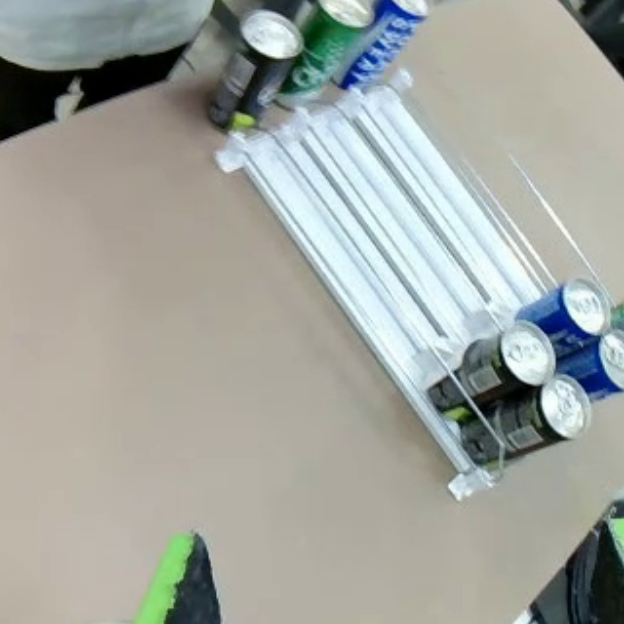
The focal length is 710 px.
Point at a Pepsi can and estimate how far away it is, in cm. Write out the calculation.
Location: (607, 367)
Endpoints: (588, 343), (615, 393)
Apparent size = √((615 - 588)² + (393 - 343)²) = 57 px
True size ≈ 4.7 cm
Depth = focal length × true size / apparent size = 710 × 4.7 / 57 = 58.5 cm
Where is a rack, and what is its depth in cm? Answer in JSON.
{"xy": [402, 231], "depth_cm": 67.6}
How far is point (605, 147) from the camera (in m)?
0.906
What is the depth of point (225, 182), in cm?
61.3
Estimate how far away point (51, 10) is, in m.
0.692
